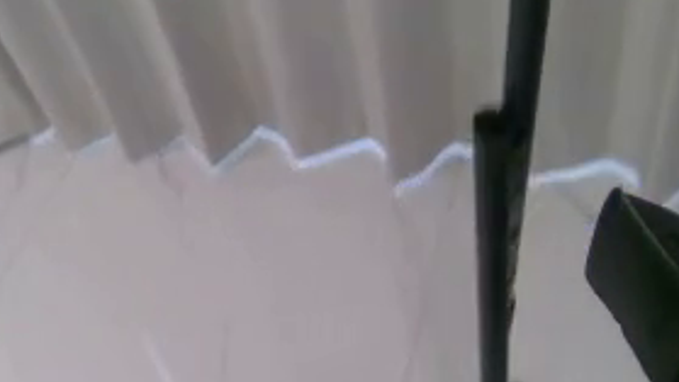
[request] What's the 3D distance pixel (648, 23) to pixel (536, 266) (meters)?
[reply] 0.39
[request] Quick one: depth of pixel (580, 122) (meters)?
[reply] 1.33
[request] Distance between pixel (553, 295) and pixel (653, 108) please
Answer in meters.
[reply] 0.32
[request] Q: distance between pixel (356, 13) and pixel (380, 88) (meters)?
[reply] 0.13
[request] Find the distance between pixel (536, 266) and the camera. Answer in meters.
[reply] 1.29
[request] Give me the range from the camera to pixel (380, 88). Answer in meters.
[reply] 1.30
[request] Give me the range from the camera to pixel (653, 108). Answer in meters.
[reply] 1.27
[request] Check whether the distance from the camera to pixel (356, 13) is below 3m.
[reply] yes
